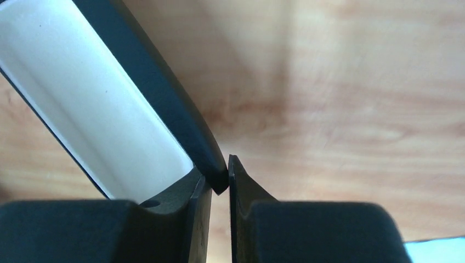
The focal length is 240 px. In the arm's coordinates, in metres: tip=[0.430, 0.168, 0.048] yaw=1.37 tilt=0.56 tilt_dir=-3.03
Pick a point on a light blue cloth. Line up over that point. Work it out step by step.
Light blue cloth: pixel (440, 250)
Going straight down, the gripper lands at: (228, 146)
Offset right in the picture ≈ 0.155 m
Offset up in the picture ≈ -0.070 m
Picture right, in the arm's axes = (cos(yaw), sin(yaw)) = (cos(1.37), sin(1.37)) = (0.199, 0.980)
Picture up, in the arm's axes = (-sin(yaw), cos(yaw)) = (-0.980, 0.199)
Move = offset right × picture right + offset up × picture up = 0.155 × (0.199, 0.980) + (-0.070) × (-0.980, 0.199) = (0.099, 0.138) m
Goal = tip + move = (0.430, 0.168) + (0.099, 0.138) = (0.529, 0.306) m
Distance to move = √(0.099² + 0.138²) = 0.170 m
Already lined up (within 0.02 m)? 0.170 ≥ 0.02, so no
